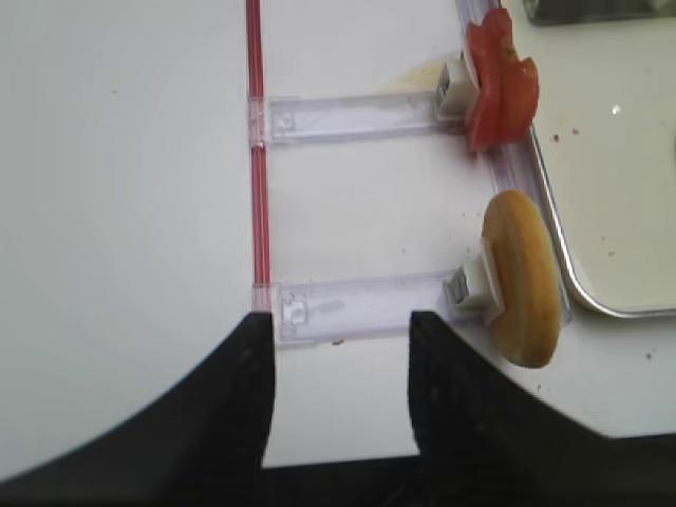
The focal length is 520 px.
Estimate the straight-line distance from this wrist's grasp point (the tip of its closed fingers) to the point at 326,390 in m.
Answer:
0.195

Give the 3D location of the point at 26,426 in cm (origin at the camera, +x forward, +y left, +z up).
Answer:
(29.6, 17.7, -11.2)

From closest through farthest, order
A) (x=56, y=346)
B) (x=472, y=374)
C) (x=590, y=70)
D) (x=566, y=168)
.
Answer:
1. (x=472, y=374)
2. (x=56, y=346)
3. (x=566, y=168)
4. (x=590, y=70)

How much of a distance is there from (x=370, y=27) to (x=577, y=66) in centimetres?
15.8

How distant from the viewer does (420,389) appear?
0.107 meters

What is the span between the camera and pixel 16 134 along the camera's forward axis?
36.8cm

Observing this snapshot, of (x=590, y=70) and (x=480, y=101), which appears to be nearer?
(x=480, y=101)

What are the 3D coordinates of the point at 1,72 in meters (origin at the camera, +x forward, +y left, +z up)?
(0.388, 0.251, 0.117)

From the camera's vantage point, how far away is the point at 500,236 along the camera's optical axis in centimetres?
26.5

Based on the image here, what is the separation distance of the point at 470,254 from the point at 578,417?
0.112 metres

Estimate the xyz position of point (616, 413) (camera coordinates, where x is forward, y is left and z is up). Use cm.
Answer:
(30.1, -16.0, -10.6)

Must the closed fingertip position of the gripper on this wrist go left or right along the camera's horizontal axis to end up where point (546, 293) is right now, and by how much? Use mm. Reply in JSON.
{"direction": "right", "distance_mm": 90}

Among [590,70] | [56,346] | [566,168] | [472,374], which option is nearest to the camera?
[472,374]

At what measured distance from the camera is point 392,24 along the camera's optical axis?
1.329ft

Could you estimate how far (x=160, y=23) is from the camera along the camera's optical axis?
0.405m

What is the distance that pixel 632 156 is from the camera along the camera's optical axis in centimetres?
36.0

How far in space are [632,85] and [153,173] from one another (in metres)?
0.349

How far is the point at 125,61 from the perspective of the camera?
15.39 inches

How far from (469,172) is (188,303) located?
20.6 centimetres

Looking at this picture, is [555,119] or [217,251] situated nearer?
[217,251]

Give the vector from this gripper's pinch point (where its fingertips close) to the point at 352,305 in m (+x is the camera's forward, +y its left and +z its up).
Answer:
(0.202, -0.007, -0.020)

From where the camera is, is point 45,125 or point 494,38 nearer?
point 494,38

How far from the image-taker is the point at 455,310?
31.6 centimetres

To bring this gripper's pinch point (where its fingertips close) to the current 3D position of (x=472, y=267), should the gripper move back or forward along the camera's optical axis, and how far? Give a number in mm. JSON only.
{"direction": "forward", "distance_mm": 164}

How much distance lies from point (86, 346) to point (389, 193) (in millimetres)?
212

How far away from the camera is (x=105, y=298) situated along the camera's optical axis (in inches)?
12.74

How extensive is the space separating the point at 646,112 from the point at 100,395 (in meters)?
0.407
